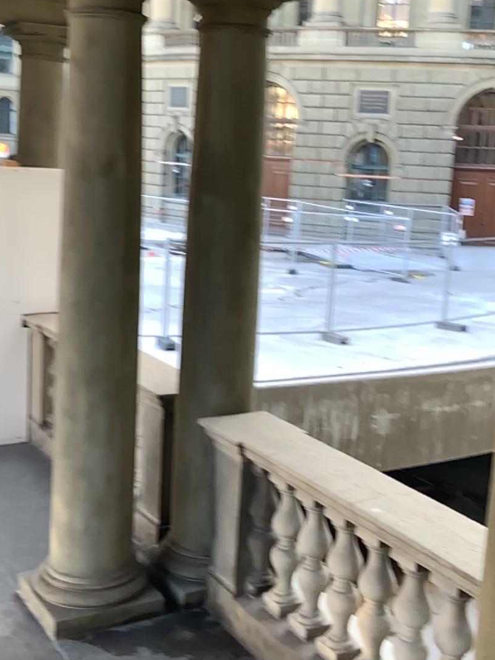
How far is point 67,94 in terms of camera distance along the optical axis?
4.43m

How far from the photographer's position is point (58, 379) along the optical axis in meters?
4.68

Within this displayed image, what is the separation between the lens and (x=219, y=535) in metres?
4.93

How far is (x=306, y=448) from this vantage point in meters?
4.43

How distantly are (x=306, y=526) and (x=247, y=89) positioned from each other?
6.87 feet

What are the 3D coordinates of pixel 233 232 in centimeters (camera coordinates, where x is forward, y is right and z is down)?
(487, -7, -49)

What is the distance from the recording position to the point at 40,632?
4.64 metres

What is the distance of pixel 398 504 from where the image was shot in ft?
12.6

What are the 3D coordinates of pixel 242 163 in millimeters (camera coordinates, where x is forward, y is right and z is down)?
(4803, -26, -821)

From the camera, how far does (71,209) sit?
448 cm

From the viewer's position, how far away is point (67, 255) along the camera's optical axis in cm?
455

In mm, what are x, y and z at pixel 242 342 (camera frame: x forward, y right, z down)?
(4977, -27, 65)

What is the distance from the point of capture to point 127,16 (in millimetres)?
4376
